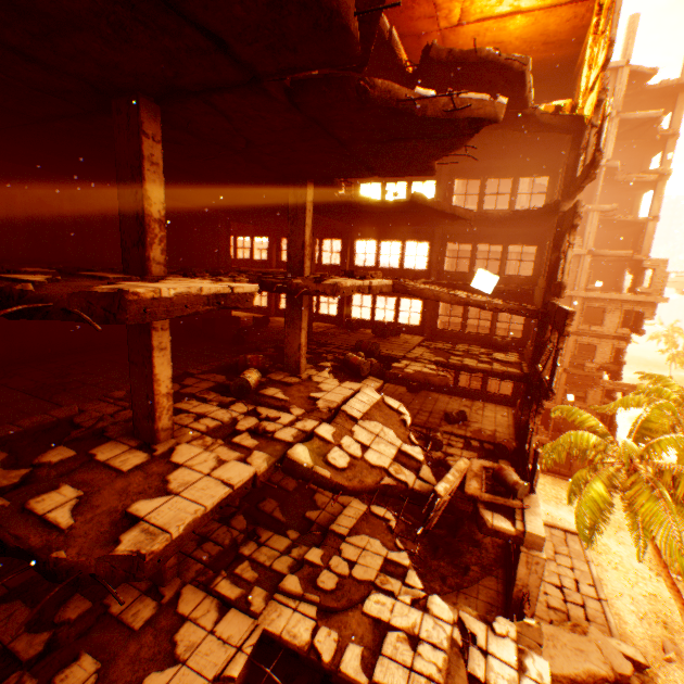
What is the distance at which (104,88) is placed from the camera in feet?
16.5

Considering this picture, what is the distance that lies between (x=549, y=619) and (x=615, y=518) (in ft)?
42.7

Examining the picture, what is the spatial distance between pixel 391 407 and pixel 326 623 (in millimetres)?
4858

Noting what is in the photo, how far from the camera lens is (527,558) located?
29.1ft

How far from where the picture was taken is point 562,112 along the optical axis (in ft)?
37.2

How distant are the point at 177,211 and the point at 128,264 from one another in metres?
10.7

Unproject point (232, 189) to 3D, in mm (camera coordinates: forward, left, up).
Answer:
(11357, 3580, 5002)

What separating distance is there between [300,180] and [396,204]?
475 cm

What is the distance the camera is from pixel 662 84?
25.8 metres

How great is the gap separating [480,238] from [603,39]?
26.0ft

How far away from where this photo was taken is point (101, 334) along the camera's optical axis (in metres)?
12.7

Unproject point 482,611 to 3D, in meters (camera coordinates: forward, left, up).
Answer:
(10.00, -4.03, -7.74)

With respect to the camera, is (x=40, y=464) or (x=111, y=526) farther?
(x=40, y=464)

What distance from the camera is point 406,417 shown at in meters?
9.13

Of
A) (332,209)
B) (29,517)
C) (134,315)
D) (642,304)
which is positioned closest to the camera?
(134,315)

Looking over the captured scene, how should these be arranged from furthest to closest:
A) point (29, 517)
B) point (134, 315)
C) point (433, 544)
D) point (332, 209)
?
point (332, 209), point (433, 544), point (29, 517), point (134, 315)

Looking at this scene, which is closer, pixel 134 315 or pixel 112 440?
pixel 134 315

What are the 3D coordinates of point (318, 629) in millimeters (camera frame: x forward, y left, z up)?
(6405, 433, -5293)

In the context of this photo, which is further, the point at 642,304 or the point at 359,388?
the point at 642,304

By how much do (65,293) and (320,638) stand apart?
6.81 m

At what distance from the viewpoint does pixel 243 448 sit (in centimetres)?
650

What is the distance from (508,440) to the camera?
1296 cm

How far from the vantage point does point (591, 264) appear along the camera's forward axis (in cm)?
3460
